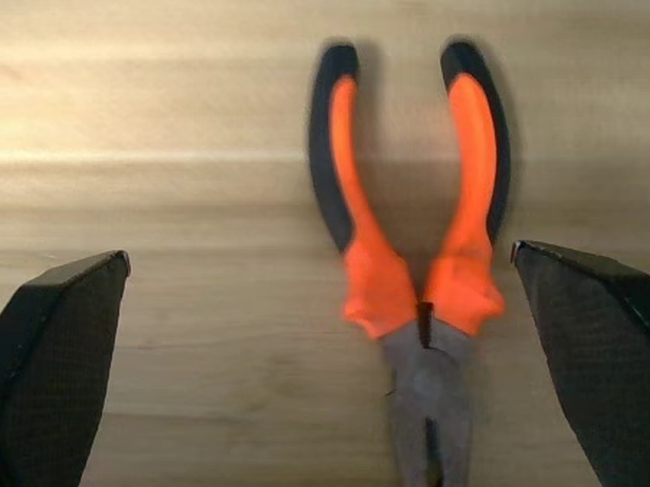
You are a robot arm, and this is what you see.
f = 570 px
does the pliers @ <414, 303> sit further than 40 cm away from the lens nope
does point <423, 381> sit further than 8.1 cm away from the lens yep
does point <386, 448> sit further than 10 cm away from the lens yep
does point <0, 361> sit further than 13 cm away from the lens nope
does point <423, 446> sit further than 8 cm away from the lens yep
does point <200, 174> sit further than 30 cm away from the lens nope
